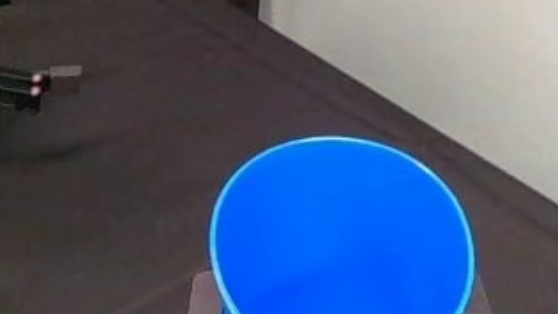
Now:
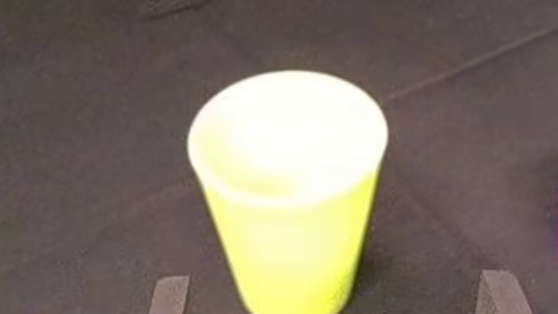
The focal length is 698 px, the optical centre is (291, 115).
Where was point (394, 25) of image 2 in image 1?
[128, 231]
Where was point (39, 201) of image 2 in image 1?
out of view
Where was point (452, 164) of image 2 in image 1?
out of view
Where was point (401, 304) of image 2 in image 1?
out of view
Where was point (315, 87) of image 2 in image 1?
out of view
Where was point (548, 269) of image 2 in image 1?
out of view
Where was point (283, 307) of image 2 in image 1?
out of view
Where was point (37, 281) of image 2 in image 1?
out of view
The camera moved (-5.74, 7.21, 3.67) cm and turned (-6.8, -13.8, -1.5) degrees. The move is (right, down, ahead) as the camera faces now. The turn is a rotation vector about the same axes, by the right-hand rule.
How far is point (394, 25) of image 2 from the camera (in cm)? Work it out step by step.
Same point in image 1: (128, 231)
Lens distortion: small
Corrected for the turn = (128, 231) rotated by (6.8, 13.8, 1.5) degrees = (298, 143)
Shift in y = 143 - 25 = 118 px
Pixels from centre = 143 - 115 = 28 px
Depth = (focal length * move down - pixels from centre * move ahead) / shift = (698 * 7.21 - 28 * 3.67) / 118 = (5032.58 - 102.76) / 118 = 4929.82 / 118 = 41.8 cm
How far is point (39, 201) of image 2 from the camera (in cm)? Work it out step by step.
Same point in image 1: out of view, so can't triangulate
Depth by eye: about 31.7 cm
